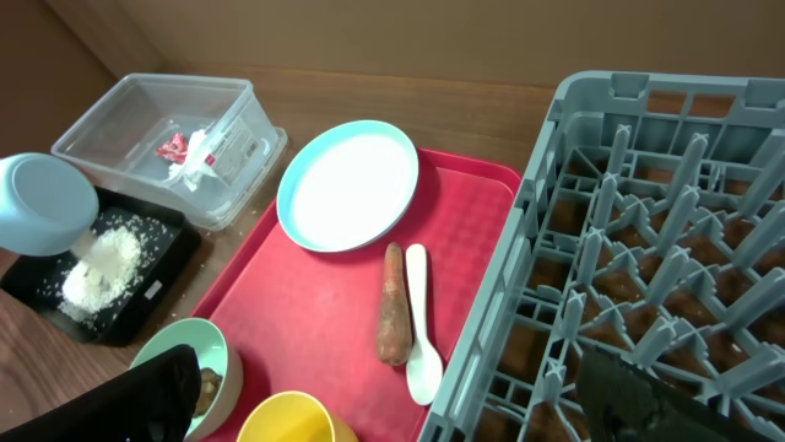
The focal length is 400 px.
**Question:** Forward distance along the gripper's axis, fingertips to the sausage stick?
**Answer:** 21.6 centimeters

